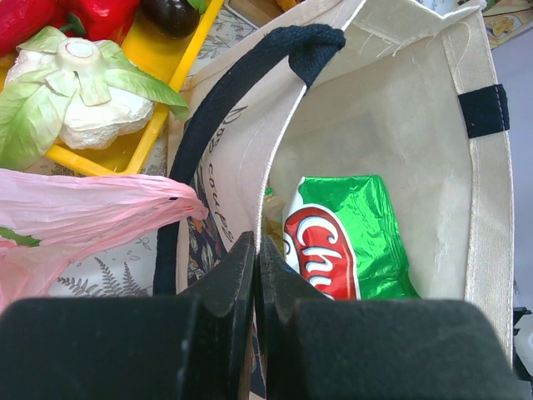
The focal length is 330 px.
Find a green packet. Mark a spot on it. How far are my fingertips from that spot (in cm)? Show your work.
Where the fingertips would meet: pixel (256, 242), depth ≈ 14.9 cm
Green packet: pixel (350, 242), depth ≈ 27.5 cm
Forward = object depth − fingertip depth = 27.5 − 14.9 = 12.6 cm
Right of the fingertips ≈ 7.7 cm
Down from the fingertips ≈ 1.5 cm
Straight-line distance = √(forward² + right² + down²) = √(12.6² + 7.7² + 1.5²) = 14.8 cm
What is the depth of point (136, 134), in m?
0.318
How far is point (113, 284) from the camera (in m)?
0.325
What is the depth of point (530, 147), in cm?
57.4
